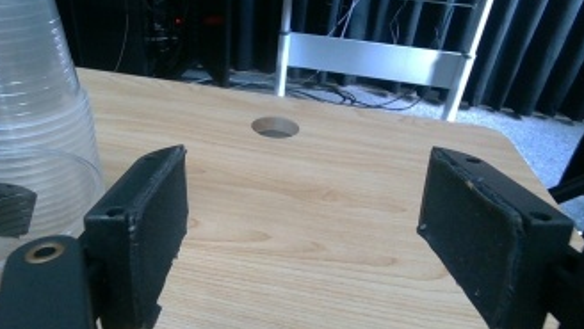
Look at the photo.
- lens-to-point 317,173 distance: 33.9 cm
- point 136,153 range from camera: 33.3 cm
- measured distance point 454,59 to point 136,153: 152.5 cm
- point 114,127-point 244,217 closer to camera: point 244,217
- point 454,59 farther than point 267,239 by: 131.3 cm
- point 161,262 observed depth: 8.7 cm
